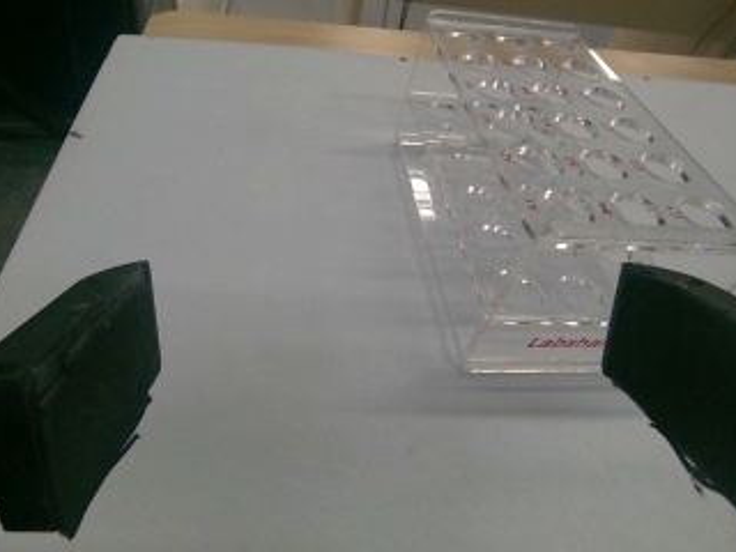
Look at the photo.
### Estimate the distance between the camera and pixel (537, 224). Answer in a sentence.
It's 149 millimeters away.

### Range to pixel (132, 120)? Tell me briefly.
Estimated at 268 millimeters.

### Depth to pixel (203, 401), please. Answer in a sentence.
The camera is 166 millimeters from pixel (203, 401).

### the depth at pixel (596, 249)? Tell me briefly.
151 millimeters from the camera.

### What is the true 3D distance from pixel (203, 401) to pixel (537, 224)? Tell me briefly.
Best guess: 121 millimeters.

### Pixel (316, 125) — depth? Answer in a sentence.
That's 294 millimeters.

